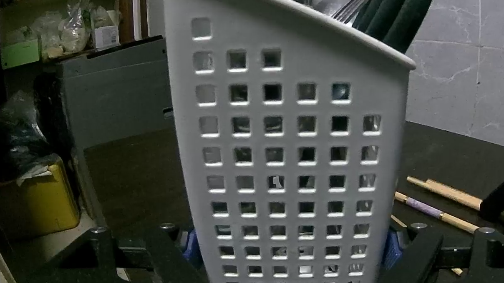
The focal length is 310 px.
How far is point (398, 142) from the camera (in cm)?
9.4
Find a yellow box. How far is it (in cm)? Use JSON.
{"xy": [37, 207], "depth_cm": 112.9}
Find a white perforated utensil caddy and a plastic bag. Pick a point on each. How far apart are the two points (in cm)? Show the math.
White perforated utensil caddy: at (290, 103), depth: about 8.6 cm
Plastic bag: at (76, 26), depth: about 142.9 cm
Difference across the image: about 142.7 cm
Depth difference = 142.9 - 8.6 = 134.3 cm
Straight-line distance = sqrt(difference across the image^2 + depth difference^2) = sqrt(142.7^2 + 134.3^2) = 196.0 cm
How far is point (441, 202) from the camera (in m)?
0.269
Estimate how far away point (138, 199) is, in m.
0.283
